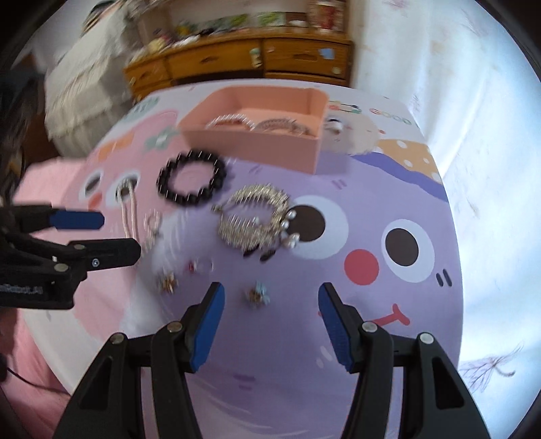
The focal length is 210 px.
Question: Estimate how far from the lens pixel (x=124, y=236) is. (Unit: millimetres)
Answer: 199 mm

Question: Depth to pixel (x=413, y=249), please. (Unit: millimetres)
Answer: 171 mm

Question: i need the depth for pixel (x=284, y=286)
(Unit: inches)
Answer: 6.5 in

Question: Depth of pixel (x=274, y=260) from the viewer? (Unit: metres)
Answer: 0.177 m

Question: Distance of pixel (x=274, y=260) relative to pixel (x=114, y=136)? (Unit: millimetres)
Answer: 454 mm

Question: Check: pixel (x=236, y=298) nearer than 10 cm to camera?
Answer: no

